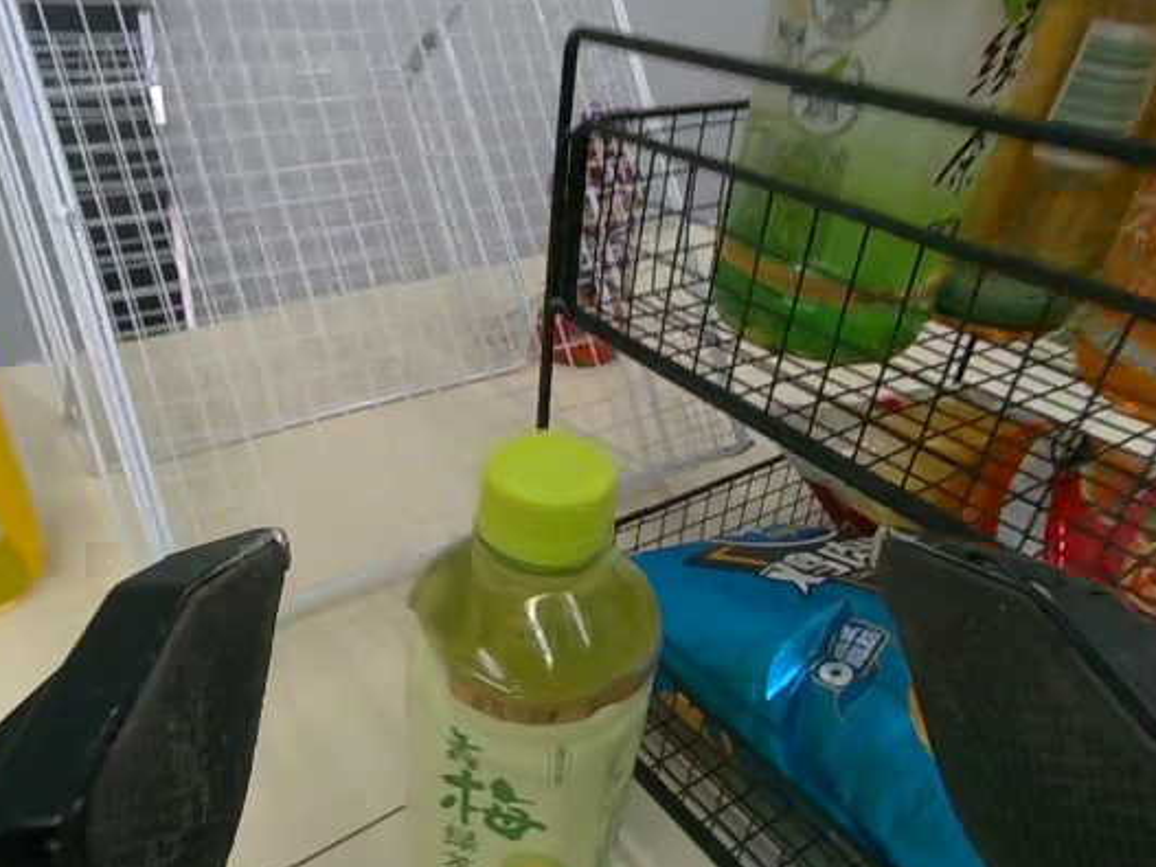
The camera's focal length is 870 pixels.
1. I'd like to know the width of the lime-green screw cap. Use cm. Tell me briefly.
The breadth of the lime-green screw cap is about 2.8 centimetres.
